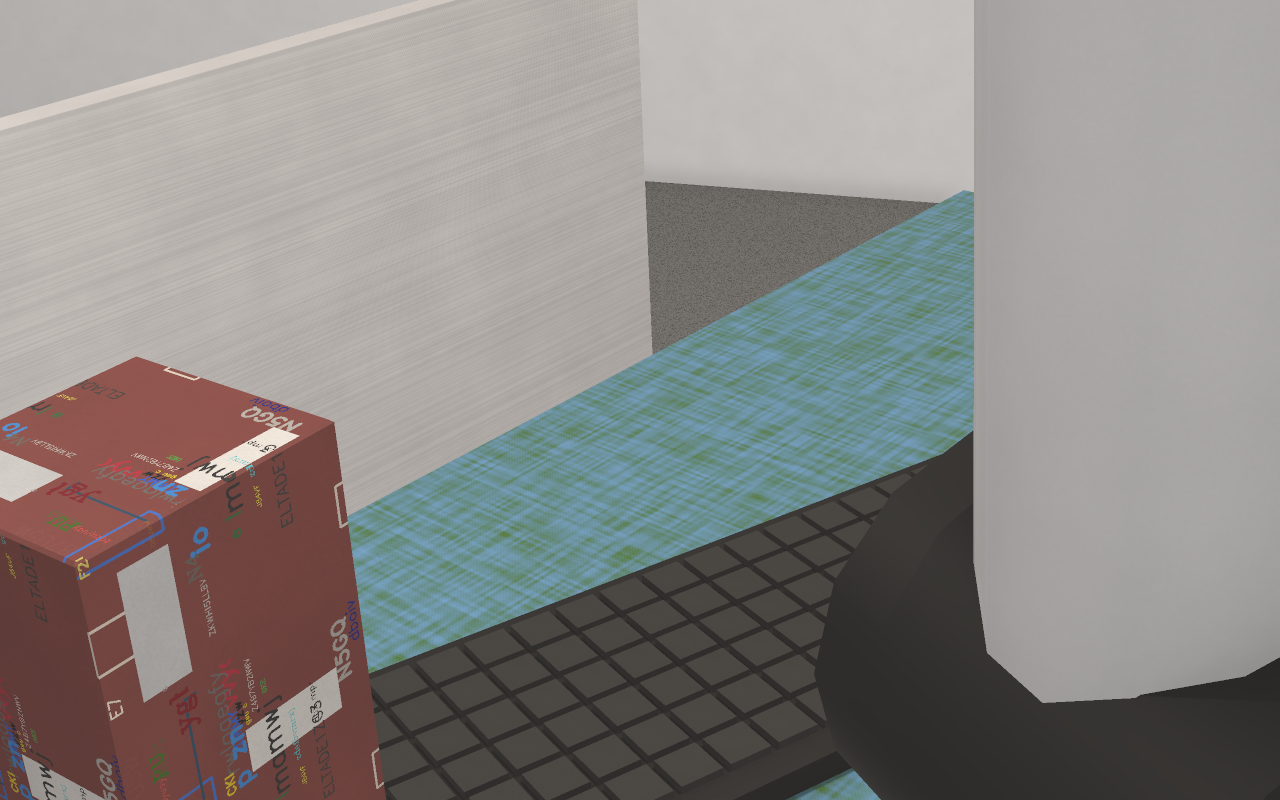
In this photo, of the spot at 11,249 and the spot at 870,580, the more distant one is the spot at 11,249.
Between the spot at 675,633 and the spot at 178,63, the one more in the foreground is the spot at 675,633.
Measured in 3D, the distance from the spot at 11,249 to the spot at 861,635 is 65.0 centimeters.
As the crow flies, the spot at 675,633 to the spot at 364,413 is 53.1 centimeters.
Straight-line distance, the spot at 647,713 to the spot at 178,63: 275.7 centimeters.
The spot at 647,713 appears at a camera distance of 57.3 centimeters.
